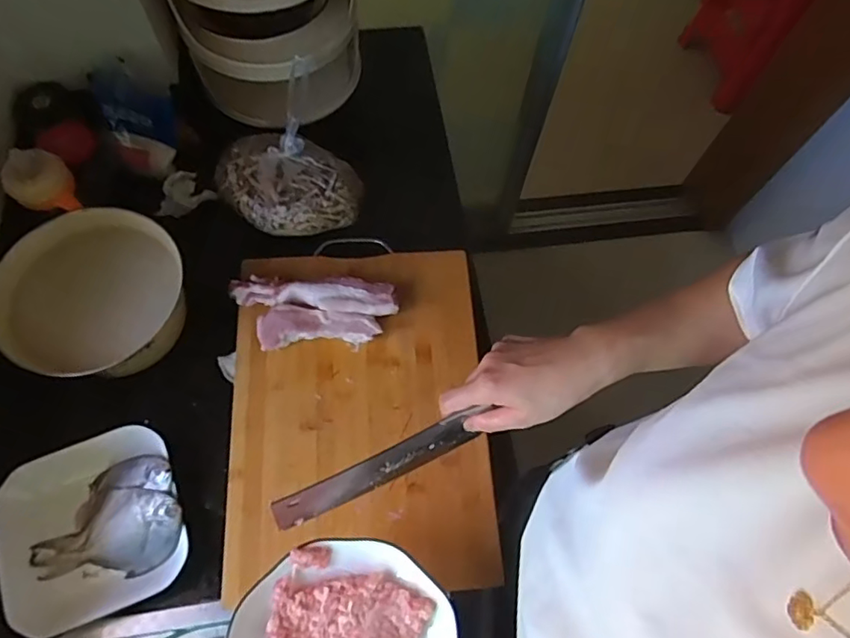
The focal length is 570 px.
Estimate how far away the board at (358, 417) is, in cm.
65.5
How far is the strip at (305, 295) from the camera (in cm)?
68.8
